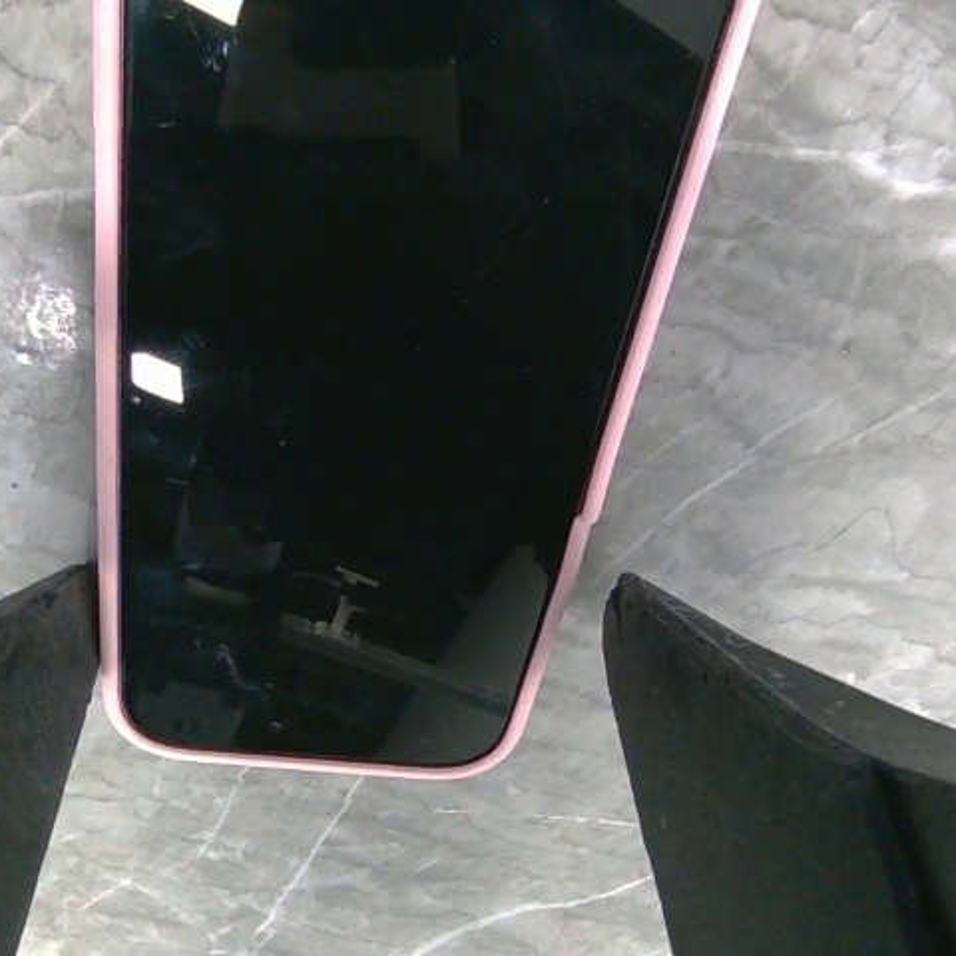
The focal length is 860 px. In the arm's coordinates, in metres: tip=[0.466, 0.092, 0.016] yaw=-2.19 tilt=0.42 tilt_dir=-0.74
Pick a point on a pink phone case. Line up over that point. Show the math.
Pink phone case: pixel (714, 98)
Going straight down, the gripper lands at: (351, 584)
Offset right in the picture ~ 0.046 m
Offset up in the picture ~ 0.078 m
Picture right, in the arm's axes = (cos(yaw), sin(yaw)) = (cos(-2.19), sin(-2.19)) = (-0.580, -0.814)
Picture up, in the arm's axes = (-sin(yaw), cos(yaw)) = (0.814, -0.580)
Move = offset right * picture right + offset up * picture up = 0.046 * (-0.580, -0.814) + 0.078 * (0.814, -0.580) = (0.037, -0.083) m
Goal = tip + move = (0.466, 0.092) + (0.037, -0.083) = (0.503, 0.009) m
Distance to move = sqrt(0.037**2 + (-0.083)**2) = 0.091 m
Lined up before the move (within 0.02 m)? 0.091 >= 0.02, so no
